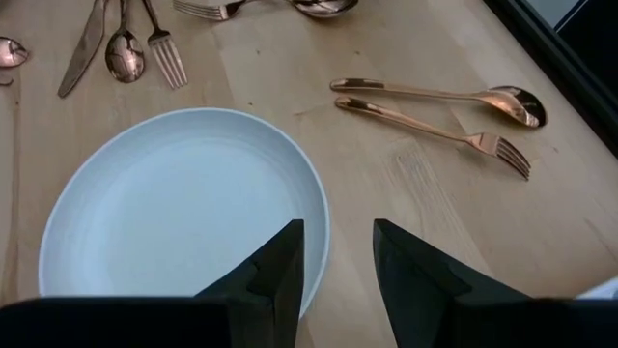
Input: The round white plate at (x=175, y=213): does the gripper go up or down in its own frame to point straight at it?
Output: Down.
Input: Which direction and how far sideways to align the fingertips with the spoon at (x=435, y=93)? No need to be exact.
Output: 11 centimeters to the right.
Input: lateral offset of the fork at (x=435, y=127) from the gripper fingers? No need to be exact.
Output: 10 centimeters to the right.
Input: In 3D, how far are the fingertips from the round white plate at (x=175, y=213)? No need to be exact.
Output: 18 centimeters.
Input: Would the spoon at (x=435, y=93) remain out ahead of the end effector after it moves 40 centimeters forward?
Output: No.
